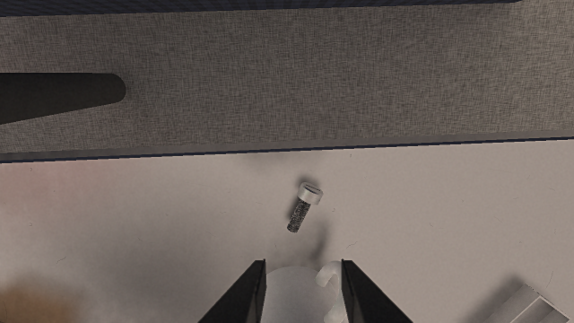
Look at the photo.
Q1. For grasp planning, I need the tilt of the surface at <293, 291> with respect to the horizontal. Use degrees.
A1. 87 deg.

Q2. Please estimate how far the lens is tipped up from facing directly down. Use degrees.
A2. 17 deg.

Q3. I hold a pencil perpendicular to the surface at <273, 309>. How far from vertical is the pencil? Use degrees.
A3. 89 deg.

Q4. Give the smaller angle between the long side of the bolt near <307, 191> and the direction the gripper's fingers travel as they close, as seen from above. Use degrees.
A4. 64 deg.

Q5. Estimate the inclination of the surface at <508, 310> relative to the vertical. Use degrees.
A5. 0 deg.

